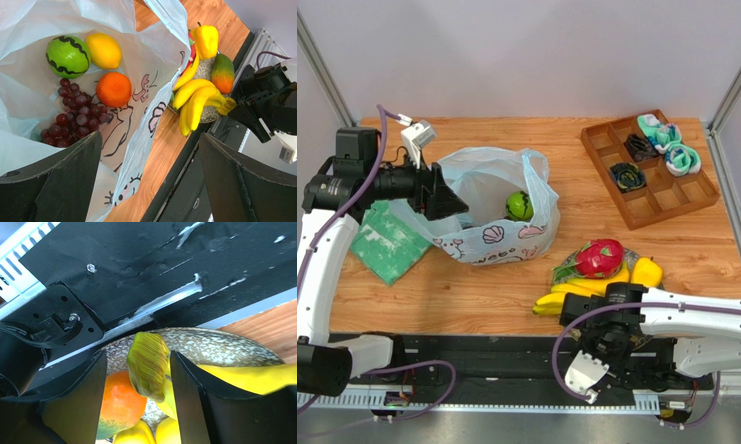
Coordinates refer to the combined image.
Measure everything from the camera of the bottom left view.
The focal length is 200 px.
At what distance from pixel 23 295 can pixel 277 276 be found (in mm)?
234

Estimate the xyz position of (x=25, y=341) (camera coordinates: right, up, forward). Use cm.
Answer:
(-12.5, -0.8, 19.6)

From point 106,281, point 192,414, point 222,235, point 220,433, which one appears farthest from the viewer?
point 106,281

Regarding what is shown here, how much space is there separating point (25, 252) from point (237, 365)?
0.771ft

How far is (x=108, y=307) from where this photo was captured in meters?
0.196

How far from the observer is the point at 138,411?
0.686 feet

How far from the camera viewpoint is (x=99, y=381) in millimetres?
121

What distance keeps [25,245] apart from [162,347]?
0.145m

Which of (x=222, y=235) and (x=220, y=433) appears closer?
(x=220, y=433)

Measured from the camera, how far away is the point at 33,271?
0.569ft

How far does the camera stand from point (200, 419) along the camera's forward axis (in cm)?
7.4

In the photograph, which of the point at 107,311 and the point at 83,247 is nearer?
the point at 83,247

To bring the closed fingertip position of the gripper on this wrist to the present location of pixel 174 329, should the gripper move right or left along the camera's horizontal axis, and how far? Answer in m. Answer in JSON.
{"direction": "right", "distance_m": 0.033}

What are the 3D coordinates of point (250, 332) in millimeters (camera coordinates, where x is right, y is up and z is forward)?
(104, 0, 208)

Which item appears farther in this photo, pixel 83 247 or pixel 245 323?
pixel 245 323

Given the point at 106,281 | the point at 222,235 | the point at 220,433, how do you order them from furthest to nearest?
1. the point at 106,281
2. the point at 222,235
3. the point at 220,433

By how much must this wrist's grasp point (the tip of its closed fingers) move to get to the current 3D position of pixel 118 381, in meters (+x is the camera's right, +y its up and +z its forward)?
(-0.023, -0.034, 0.054)

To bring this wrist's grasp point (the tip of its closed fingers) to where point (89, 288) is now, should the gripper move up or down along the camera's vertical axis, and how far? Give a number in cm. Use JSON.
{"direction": "up", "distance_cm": 5.8}

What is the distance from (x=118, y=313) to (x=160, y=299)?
0.044 metres

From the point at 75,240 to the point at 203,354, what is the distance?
0.164 meters

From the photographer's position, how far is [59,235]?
15.5 cm

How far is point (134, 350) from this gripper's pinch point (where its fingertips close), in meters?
0.014

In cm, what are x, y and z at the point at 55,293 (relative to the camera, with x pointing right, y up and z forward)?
(-8.9, 3.8, 18.6)

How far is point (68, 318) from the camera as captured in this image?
202 millimetres

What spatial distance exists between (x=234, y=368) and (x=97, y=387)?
14.9 cm

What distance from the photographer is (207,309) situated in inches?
7.69

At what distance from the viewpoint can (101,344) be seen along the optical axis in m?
0.226
